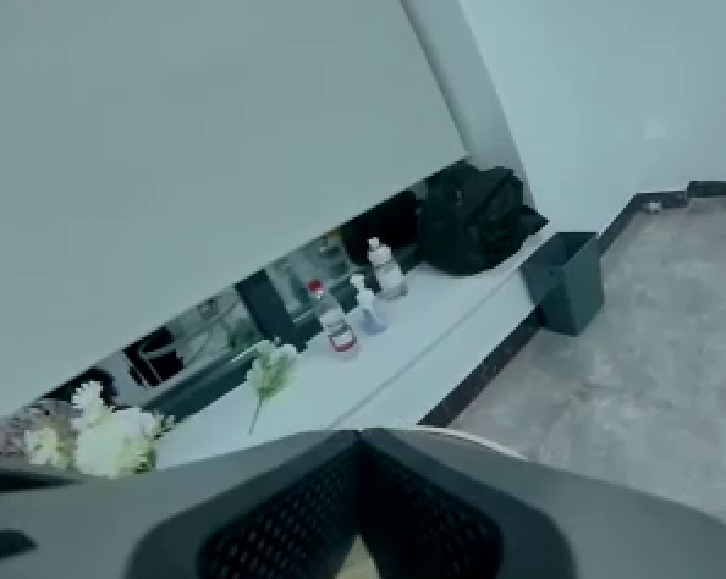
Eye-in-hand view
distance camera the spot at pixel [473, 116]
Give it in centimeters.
121.5 centimeters
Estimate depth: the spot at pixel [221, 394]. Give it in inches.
42.4 inches
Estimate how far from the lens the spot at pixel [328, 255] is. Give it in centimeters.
151.2 centimeters
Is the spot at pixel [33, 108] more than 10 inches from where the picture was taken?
yes
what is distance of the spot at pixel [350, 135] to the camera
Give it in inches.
42.4 inches
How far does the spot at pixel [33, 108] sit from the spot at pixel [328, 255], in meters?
1.128 meters
